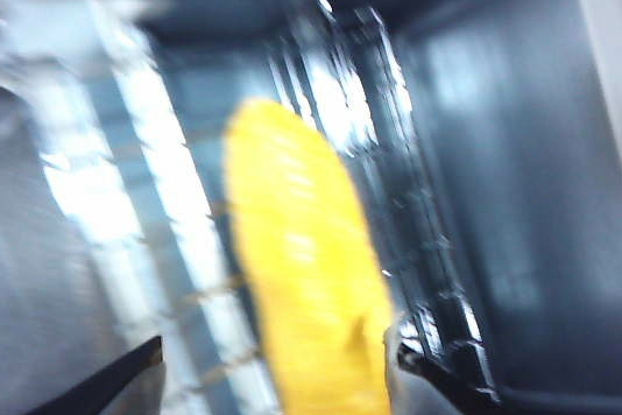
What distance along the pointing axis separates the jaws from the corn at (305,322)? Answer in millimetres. 34
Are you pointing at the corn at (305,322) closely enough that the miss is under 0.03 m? Yes.
